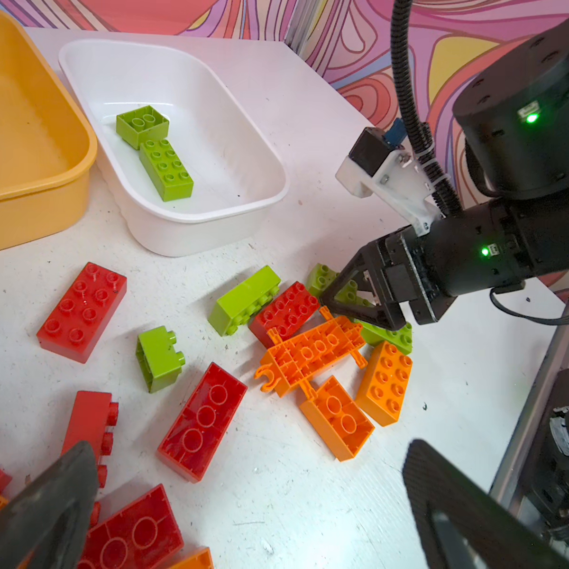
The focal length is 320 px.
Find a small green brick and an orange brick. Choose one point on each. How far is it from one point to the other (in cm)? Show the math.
Small green brick: at (252, 295), depth ≈ 26.6 cm
Orange brick: at (384, 384), depth ≈ 27.6 cm
Difference in the image plane ≈ 13.6 cm
Depth difference = 27.6 − 26.6 = 1.0 cm
Total distance = √(difference in the image plane² + depth difference²) = √(13.6² + 1.0²) = 13.6 cm
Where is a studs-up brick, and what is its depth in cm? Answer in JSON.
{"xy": [71, 330], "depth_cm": 21.1}
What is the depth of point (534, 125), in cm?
15.7
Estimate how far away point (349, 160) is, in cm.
26.7
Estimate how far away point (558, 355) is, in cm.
41.0
